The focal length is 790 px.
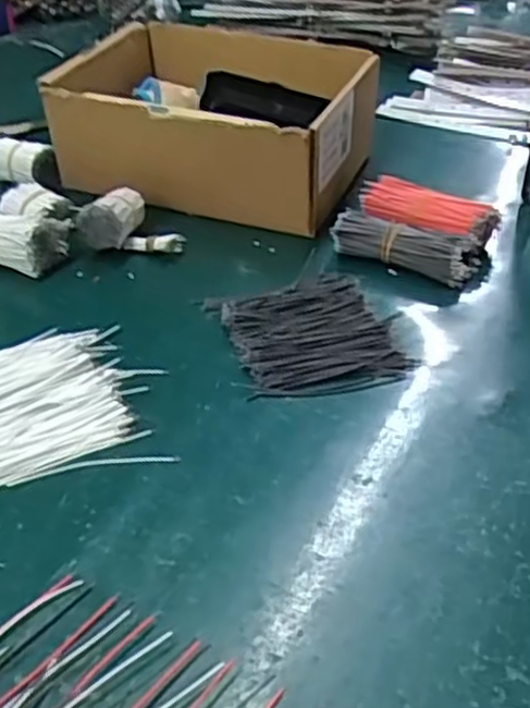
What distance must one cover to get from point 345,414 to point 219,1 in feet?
2.881

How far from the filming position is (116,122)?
0.591 meters

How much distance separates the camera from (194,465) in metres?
0.401

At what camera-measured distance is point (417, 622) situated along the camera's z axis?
324 millimetres

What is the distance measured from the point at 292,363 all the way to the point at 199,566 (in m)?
0.146

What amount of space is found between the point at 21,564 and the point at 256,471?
11.8cm

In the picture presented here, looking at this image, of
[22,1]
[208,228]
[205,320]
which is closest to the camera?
[205,320]

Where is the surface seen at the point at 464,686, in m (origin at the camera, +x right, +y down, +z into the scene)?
(0.077, 0.128, 0.300)

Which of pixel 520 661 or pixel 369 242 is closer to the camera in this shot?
pixel 520 661

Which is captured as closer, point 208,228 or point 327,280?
point 327,280

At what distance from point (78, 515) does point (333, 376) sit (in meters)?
0.162

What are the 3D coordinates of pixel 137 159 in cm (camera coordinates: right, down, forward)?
(-9.6, -14.6, 60.2)

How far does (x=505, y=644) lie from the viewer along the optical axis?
0.313 m

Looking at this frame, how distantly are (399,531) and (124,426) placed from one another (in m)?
0.154

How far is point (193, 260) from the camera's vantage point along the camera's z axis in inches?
22.19

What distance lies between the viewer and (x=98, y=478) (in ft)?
1.293

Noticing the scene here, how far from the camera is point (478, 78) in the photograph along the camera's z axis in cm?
78.4

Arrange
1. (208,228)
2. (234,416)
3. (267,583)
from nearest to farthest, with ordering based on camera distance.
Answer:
(267,583)
(234,416)
(208,228)

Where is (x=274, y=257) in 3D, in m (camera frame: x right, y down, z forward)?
(0.007, -0.068, 0.564)

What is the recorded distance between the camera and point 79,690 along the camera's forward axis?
0.304 metres

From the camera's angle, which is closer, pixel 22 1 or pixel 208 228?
pixel 208 228

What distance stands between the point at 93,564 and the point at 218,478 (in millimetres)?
75

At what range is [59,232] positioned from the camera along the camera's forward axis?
0.554 metres
